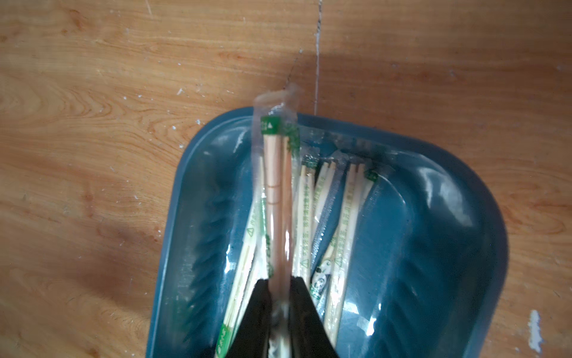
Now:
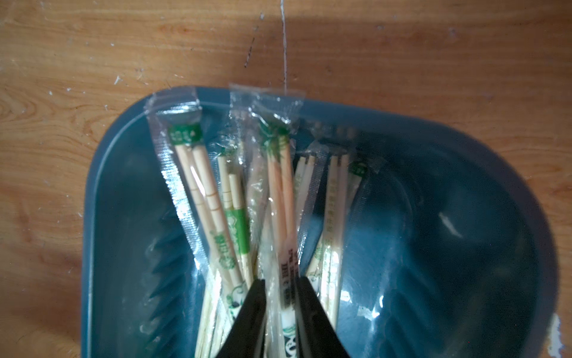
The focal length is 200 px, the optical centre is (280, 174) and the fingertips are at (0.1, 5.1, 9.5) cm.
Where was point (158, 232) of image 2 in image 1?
[202, 215]
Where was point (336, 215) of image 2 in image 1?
[351, 211]
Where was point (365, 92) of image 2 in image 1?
[379, 115]
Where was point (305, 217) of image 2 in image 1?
[325, 211]
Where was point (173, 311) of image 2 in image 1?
[208, 282]
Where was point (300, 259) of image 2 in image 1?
[318, 246]
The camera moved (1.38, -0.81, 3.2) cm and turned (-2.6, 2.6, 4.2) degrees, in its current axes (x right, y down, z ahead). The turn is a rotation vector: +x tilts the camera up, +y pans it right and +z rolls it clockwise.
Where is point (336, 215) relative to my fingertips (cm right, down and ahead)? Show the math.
Same point in image 1: (351, 211)
Lens distortion: small
Without the rotation = (351, 211) rotated by (2.6, -2.6, -4.2) degrees = (343, 196)
Parallax in y = 196 − 215 = -19 px
Pixels from centre = 196 − 174 = 22 px
Depth = (focal length × move down − pixels from centre × move ahead) ÷ parallax = (200 × (-0.81) − 22 × 3.2) ÷ (-19) = (-162 − 70.4) ÷ (-19) = -232.4 ÷ (-19) = 12.2 cm
Right of the camera ≈ 3.5 cm
Down from the camera ≈ 2.3 cm
Offset = (right, down, depth) − fingertips = (3.5, 2.3, 12.2) − (0.1, 5.1, 9.5) = (3.4, -2.8, 2.7) cm
Would closing now pinch that exact spot? no
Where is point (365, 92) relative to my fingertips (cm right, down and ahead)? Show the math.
Same point in image 1: (379, 115)
Lens distortion: small
Without the rotation = (379, 115) rotated by (2.6, -2.6, -4.2) degrees = (365, 100)
Parallax in y = 100 − 92 = 8 px, too small to triangulate
Depth by eye ≈ 12.1 cm
Right of the camera ≈ 5.1 cm
Down from the camera ≈ -4.6 cm
Offset = (right, down, depth) − fingertips = (5.1, -4.6, 12.1) − (0.1, 5.1, 9.5) = (5.0, -9.7, 2.6) cm
Would closing now pinch that exact spot? no
